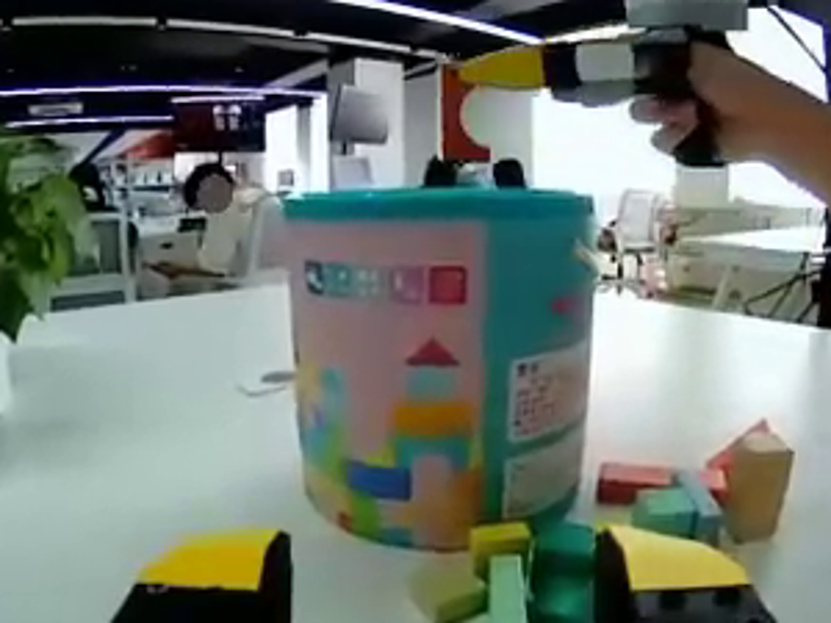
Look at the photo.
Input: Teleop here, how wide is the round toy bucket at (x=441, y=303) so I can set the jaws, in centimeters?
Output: About 17.0 centimeters.
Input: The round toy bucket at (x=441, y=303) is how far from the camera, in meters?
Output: Its depth is about 0.291 meters.
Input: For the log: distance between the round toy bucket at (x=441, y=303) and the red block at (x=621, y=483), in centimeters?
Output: Around 19.0 centimeters.
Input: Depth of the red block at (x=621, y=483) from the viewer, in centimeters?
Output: The camera is 36.3 centimeters from the red block at (x=621, y=483).
